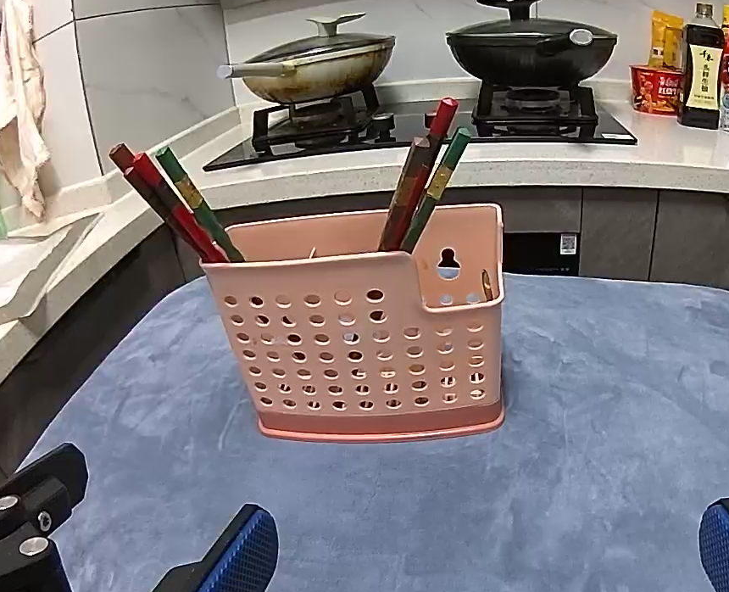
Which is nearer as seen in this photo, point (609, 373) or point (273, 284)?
point (273, 284)

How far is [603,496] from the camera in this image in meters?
0.283

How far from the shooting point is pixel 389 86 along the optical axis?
1.251 meters

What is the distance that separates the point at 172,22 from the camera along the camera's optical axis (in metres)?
1.033

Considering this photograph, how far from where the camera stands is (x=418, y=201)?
271mm

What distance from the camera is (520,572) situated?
25.2cm

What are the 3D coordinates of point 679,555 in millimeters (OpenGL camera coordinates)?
(175, -147, -233)

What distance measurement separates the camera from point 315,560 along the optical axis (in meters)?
0.285

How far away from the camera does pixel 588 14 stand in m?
1.058

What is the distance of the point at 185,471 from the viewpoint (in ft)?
1.200

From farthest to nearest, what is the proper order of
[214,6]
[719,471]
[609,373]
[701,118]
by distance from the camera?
[214,6] > [701,118] > [609,373] > [719,471]

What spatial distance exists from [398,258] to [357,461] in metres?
0.149

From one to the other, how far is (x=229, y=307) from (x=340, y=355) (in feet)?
0.260

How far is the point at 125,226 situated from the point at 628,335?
708 millimetres

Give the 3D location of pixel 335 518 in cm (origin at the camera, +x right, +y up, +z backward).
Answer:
(-2.3, -13.7, -31.0)

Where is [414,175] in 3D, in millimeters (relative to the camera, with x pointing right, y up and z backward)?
(23, 60, -258)

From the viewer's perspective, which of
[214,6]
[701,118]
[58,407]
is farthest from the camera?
[214,6]

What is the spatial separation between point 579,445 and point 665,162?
545 millimetres

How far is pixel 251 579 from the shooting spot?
10.2cm

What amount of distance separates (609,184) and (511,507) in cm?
56.5

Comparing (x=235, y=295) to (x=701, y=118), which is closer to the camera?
(x=235, y=295)

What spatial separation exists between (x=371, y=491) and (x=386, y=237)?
16.2 centimetres

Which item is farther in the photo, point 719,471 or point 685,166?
point 685,166
